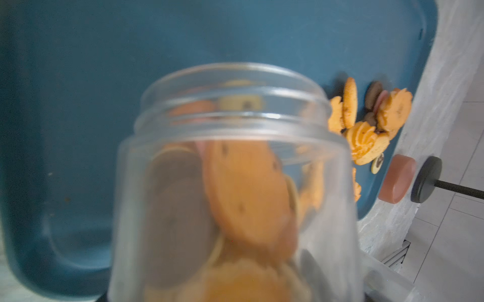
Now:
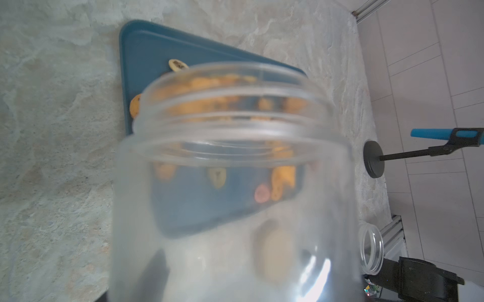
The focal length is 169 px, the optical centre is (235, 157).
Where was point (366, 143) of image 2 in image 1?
[429, 158]
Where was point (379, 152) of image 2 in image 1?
[438, 174]
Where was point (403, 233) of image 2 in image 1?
[403, 259]
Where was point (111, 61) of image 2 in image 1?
out of view
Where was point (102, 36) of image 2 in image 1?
out of view
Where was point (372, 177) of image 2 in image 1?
[412, 200]
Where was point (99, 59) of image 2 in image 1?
out of view
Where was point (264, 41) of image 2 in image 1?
out of view
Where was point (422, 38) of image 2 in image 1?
out of view
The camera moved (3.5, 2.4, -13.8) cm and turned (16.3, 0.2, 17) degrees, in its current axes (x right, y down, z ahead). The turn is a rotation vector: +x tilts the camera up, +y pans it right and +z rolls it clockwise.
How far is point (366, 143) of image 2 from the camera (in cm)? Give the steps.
Match in image 1: (429, 158)
Lens distortion: small
Without the rotation = (429, 158) rotated by (-16.3, -0.2, -17) degrees = (425, 149)
Shift in x = 425 - 366 = 59 px
Pixels from centre = 425 - 235 = 190 px
Depth = (focal length × move right - pixels from centre × move ahead) / shift = (169 × 3.5 - 190 × (-13.8)) / 59 = (591.5 - (-2622)) / 59 = 3213.5 / 59 = 54.5 cm
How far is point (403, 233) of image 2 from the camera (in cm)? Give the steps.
Match in image 1: (403, 259)
Lens distortion: small, but non-square pixels can throw off triangulation
Depth ≈ 59.8 cm
